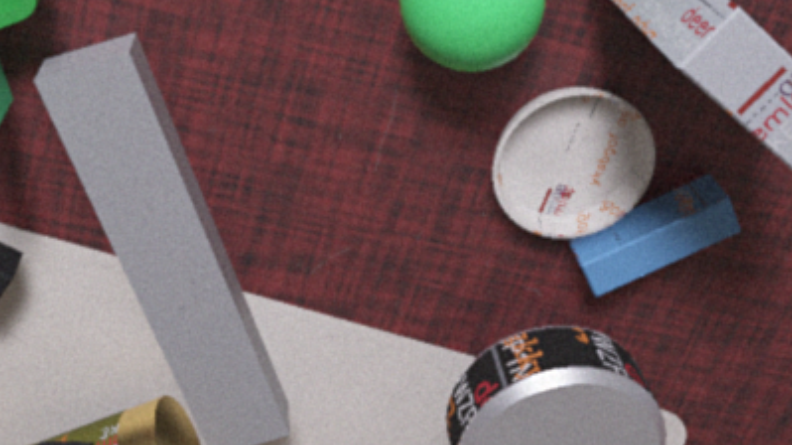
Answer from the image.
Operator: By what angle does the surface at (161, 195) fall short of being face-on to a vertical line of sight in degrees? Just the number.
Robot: 0
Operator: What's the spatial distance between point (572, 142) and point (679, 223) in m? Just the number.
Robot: 0.05
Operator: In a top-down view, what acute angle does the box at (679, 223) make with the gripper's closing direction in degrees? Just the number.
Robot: 26
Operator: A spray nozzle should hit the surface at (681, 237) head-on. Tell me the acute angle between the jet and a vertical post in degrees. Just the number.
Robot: 0
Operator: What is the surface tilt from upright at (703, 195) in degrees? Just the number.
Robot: 1
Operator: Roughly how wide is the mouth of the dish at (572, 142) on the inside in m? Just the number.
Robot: 0.06
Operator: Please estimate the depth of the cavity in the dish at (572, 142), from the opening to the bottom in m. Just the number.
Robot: 0.01
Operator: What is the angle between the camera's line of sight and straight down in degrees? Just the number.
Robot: 31
